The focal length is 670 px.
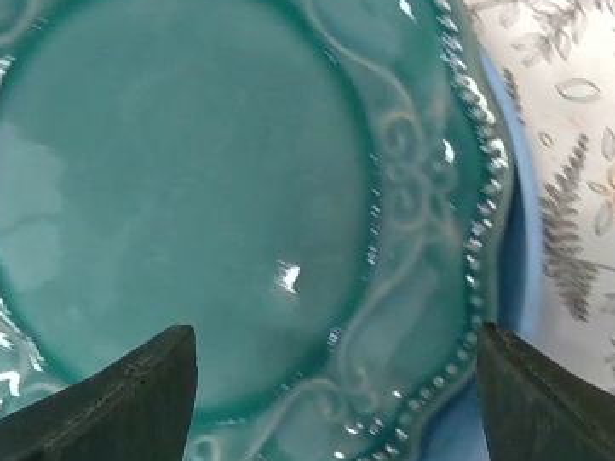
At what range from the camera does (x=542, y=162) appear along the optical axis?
0.180 m

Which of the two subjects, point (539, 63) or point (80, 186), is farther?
point (80, 186)

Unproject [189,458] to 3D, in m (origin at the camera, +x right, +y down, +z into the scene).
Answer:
(-0.035, 0.068, 0.198)

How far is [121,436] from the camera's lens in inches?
3.96

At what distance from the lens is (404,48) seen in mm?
164

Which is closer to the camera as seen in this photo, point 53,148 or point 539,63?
point 539,63

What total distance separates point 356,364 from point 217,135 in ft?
0.253

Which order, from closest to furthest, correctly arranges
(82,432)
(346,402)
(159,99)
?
(82,432), (346,402), (159,99)

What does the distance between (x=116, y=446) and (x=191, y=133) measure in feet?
0.387

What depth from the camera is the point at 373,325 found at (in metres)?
0.176

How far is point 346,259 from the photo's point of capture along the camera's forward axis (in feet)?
0.602

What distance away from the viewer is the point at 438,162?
16.3cm

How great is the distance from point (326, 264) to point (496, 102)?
6.3 cm

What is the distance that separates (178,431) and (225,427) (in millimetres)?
67

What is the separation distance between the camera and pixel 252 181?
0.193 meters

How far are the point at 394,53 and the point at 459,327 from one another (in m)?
0.069

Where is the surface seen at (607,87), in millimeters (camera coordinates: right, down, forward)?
(79, -38, 174)

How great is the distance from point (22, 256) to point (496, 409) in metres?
0.161

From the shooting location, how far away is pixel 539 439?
0.328 feet

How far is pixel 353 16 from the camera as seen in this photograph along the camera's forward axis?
0.560 feet

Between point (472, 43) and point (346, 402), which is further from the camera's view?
point (346, 402)

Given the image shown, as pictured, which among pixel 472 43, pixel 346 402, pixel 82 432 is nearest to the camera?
pixel 82 432

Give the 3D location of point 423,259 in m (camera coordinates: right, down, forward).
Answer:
(0.029, 0.007, 0.167)
